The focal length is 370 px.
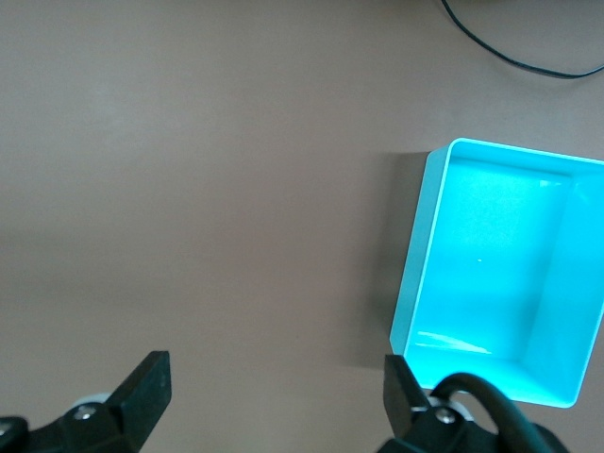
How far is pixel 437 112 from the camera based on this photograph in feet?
1.697

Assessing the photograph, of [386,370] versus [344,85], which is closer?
[386,370]

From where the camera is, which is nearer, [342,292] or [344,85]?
[344,85]

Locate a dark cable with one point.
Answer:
(508, 58)

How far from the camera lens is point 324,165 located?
52.8cm

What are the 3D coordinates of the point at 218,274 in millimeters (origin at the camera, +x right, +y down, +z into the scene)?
(-130, 70, 552)

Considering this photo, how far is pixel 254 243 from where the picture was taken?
0.545 metres

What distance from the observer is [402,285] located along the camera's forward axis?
544 millimetres

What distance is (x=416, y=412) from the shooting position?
0.111 metres

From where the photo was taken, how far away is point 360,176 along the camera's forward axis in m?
0.531

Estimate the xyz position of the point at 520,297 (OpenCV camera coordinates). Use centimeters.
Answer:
(33.5, 10.8, 56.2)

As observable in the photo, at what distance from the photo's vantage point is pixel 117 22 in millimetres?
495

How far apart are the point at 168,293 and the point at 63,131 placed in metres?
0.278

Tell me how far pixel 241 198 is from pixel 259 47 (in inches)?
8.30

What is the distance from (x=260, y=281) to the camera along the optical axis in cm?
55.4

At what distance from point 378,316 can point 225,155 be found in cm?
33.6

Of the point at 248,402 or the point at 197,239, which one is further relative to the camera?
the point at 248,402

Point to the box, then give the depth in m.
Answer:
(424, 255), 0.459 m

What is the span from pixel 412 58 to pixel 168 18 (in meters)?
0.341
